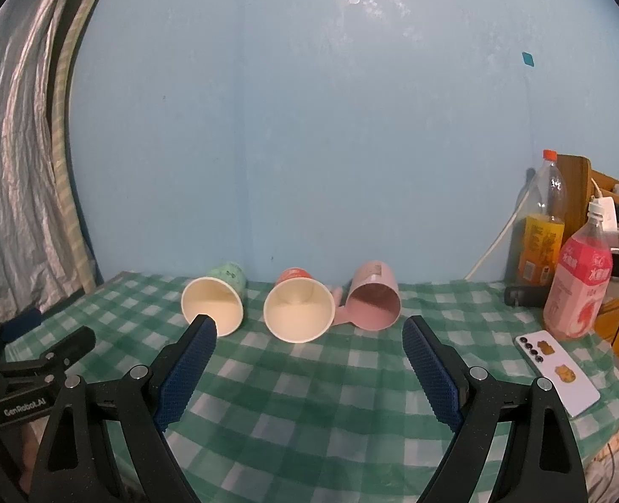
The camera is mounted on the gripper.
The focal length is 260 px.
Find the green paper cup. Give the pixel, then the depth in cm.
=> (215, 301), 35.9 cm
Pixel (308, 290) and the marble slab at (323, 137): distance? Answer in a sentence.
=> I can't tell, because I don't see any marble slab.
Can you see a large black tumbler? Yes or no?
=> No.
Where in the image do you see a red paper cup, and how far from the camera (in cm)?
=> (298, 309), 34.5 cm
How far away does the pink handled mug sit from the point where this was shot? Answer in a sentence.
=> The distance from the camera to the pink handled mug comes out to 38.5 cm.
